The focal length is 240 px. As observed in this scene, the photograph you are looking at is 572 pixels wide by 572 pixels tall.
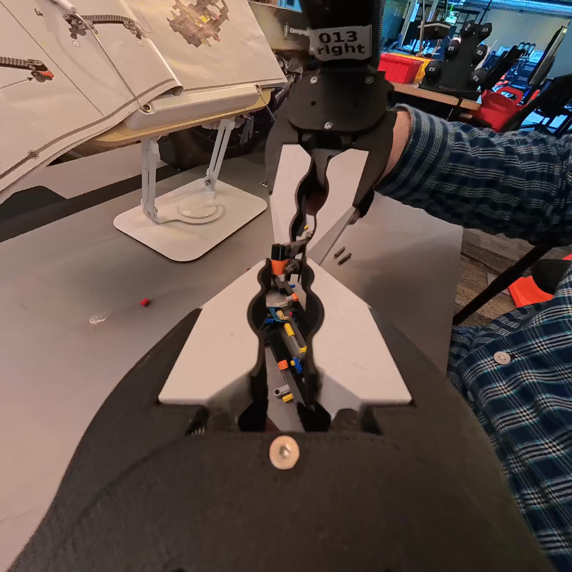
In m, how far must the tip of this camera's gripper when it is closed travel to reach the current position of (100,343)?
0.232

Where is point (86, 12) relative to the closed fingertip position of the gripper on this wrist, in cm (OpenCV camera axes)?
(-16.9, -21.5, 5.1)

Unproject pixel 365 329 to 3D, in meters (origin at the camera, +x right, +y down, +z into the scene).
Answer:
(0.028, 0.015, 0.084)

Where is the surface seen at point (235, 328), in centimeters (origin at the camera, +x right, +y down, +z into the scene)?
(-1.8, 1.5, 8.5)

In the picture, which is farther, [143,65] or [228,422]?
[143,65]

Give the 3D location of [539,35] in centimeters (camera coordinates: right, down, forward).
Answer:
(393.4, -388.8, 373.1)

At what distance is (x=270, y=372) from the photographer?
0.254 m

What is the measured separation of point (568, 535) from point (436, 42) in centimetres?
422.5

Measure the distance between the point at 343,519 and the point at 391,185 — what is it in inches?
11.45

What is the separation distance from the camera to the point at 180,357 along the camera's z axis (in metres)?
0.074

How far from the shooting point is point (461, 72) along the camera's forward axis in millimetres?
1359

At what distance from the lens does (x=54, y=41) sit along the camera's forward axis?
19.2 centimetres

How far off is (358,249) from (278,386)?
27.2 cm

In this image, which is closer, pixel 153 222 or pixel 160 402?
pixel 160 402

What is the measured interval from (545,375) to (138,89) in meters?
0.415

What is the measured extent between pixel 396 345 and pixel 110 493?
0.079 metres

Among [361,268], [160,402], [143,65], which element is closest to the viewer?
[160,402]

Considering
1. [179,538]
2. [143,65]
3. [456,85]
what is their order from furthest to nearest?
[456,85]
[143,65]
[179,538]

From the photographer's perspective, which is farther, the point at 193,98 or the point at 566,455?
the point at 193,98

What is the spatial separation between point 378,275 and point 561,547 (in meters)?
0.291

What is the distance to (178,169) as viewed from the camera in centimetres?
52.7

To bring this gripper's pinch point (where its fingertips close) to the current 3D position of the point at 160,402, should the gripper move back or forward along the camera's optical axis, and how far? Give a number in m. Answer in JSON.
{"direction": "back", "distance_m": 0.089}

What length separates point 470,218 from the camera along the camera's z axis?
29.3cm

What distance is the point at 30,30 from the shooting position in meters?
0.184

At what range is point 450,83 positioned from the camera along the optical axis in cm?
140.8

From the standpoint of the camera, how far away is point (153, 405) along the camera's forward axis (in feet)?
0.203

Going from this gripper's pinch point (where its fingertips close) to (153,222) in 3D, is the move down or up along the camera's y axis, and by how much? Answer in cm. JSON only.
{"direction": "up", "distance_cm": 8.7}
